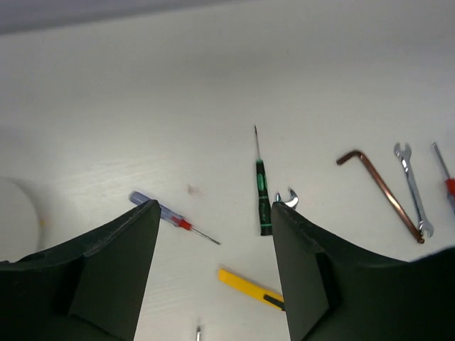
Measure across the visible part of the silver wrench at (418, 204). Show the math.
Real size ≈ 12.3 cm
Edges: (402, 150), (429, 237)
Size in pixels = √((429 − 402)² + (237 − 150)²) = 91 px
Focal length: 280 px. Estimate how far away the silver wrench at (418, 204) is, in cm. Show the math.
Depth = focal length × real size ÷ size in pixels = 280 × 12.3 ÷ 91 = 37.8 cm
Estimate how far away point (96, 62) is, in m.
0.362
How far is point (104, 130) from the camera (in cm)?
35.1
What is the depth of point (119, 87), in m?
0.361
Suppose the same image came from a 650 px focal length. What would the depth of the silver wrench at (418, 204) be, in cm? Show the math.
Depth = focal length × real size ÷ size in pixels = 650 × 12.3 ÷ 91 = 87.9 cm
